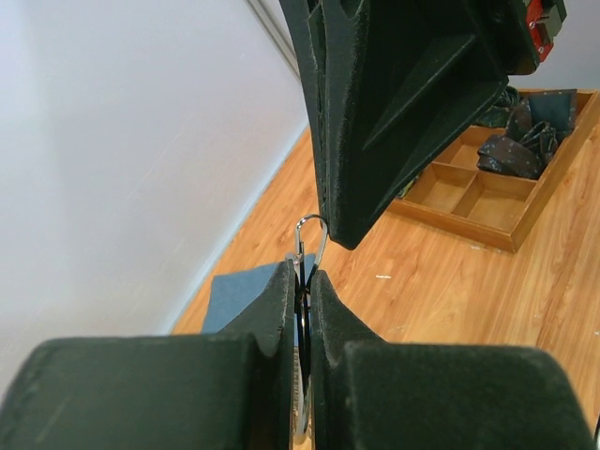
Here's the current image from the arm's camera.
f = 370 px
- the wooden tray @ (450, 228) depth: 0.552 meters
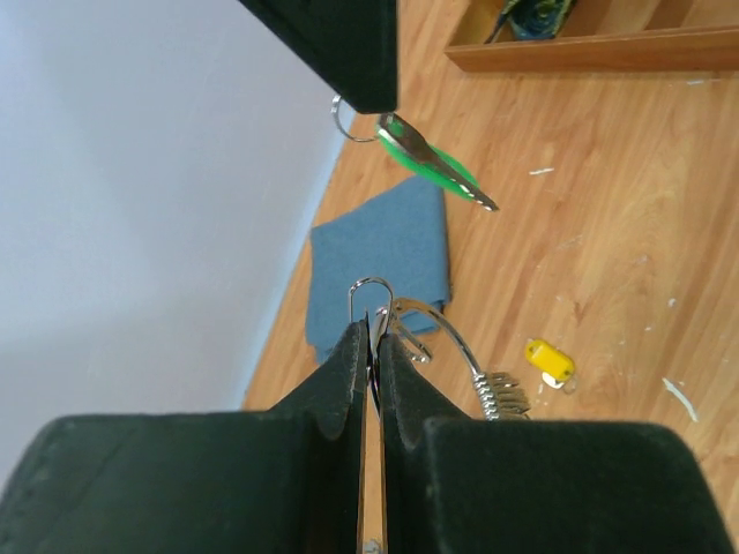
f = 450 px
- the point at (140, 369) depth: 0.700 meters
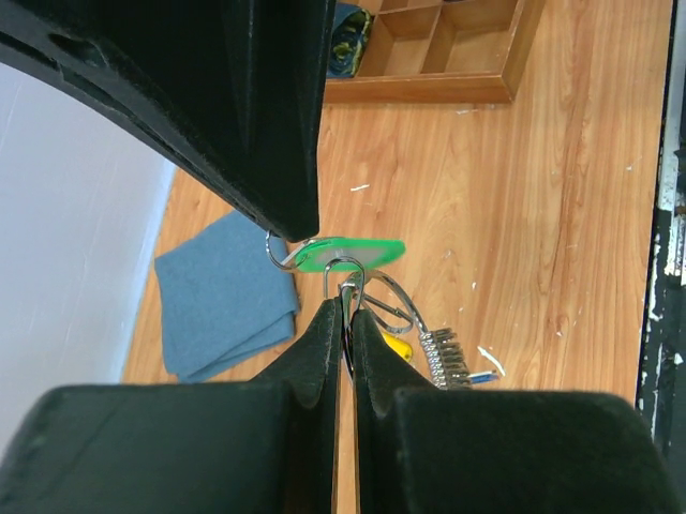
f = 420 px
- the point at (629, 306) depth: 0.331 meters
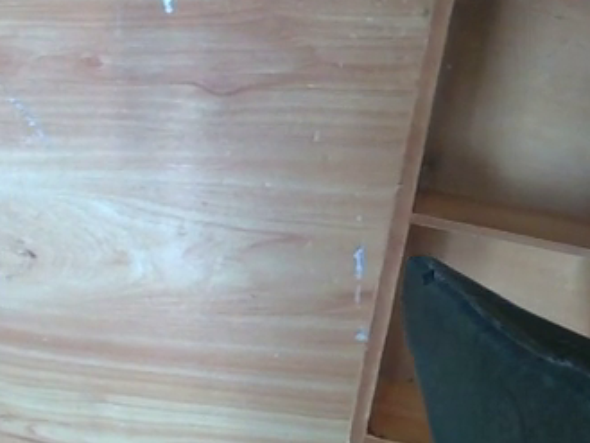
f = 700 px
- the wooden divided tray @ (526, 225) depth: 0.250 meters
